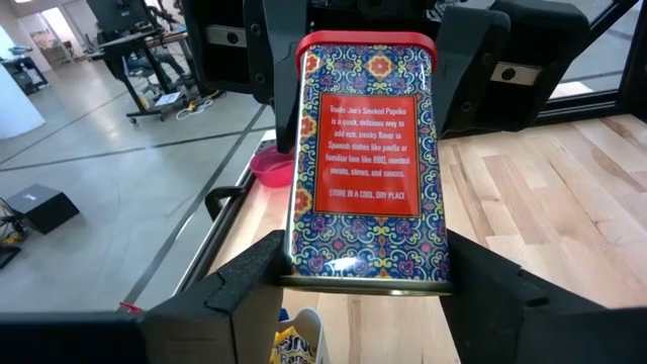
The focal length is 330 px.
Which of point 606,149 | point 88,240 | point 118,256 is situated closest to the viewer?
point 606,149

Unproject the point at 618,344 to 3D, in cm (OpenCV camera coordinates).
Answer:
(3.8, 2.1, 4.3)

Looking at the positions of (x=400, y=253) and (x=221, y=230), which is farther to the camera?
(x=221, y=230)

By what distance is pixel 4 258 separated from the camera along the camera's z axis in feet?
7.446

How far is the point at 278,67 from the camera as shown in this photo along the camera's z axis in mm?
130

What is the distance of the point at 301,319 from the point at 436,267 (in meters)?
0.260

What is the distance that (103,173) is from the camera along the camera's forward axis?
3.123m

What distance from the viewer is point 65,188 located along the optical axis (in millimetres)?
3024

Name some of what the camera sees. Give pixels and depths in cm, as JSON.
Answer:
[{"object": "flat tin", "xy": [366, 152], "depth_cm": 9.7}]

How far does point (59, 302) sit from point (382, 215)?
2.355 m

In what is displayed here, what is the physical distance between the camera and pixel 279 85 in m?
0.125

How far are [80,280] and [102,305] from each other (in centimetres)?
34.6

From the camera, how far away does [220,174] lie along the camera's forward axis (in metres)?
2.583

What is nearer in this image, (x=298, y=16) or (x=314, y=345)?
(x=298, y=16)

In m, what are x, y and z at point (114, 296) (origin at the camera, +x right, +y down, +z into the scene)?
(-1.133, 0.597, 1.735)

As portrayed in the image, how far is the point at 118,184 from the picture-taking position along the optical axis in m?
2.848

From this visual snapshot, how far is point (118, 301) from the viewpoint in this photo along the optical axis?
1.694m

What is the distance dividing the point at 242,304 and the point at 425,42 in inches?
3.84
